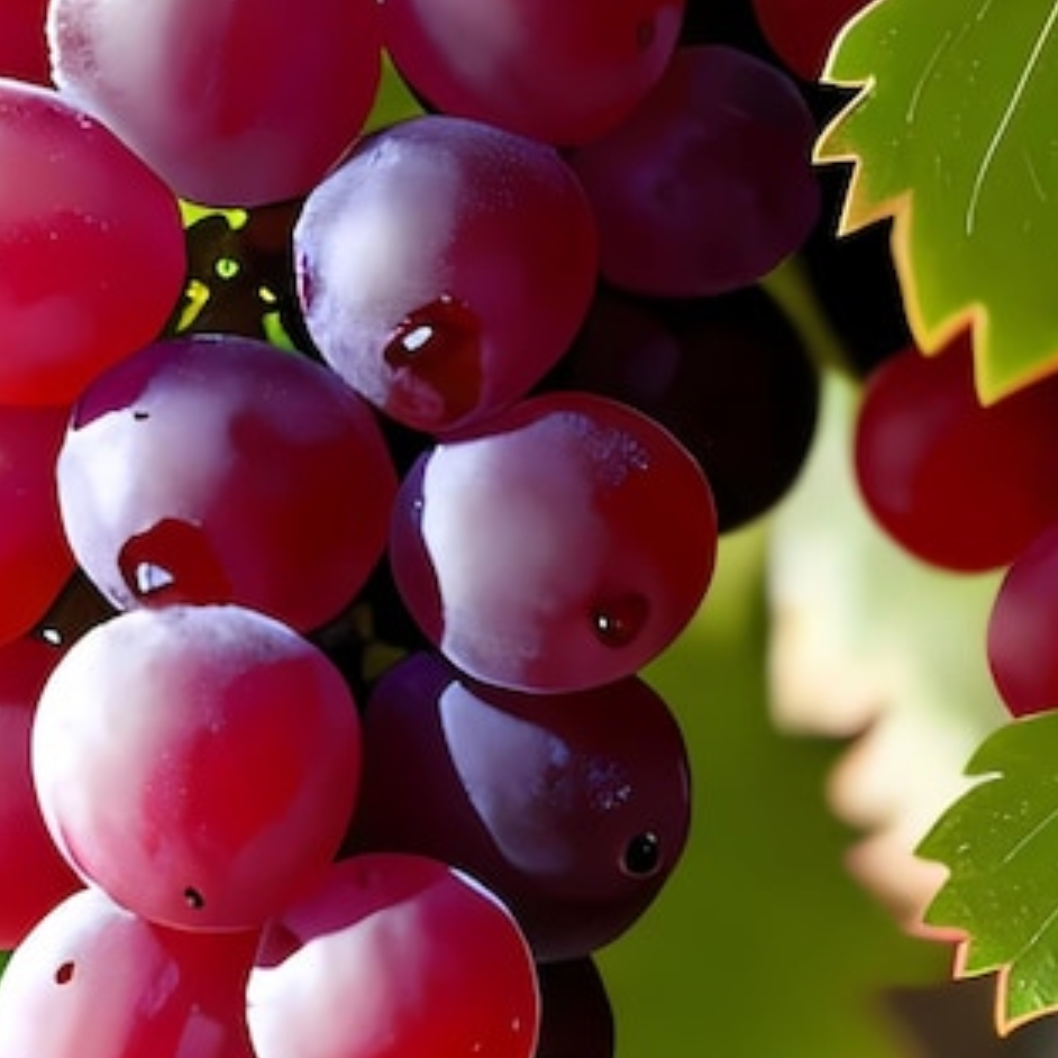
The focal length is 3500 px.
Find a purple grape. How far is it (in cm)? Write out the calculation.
Location: (227, 480)
Edge pixels: (62, 453), (389, 510)
Span in the image = sqrt((389 - 62)^2 + (510 - 453)^2) = 332 px
Physical span: about 2.2 cm
Distance = focal length * physical span / span in the image = 3500 * 2.2 / 332 = 23.2 cm
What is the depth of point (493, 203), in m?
0.232
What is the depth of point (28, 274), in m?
0.231
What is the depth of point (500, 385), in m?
0.235
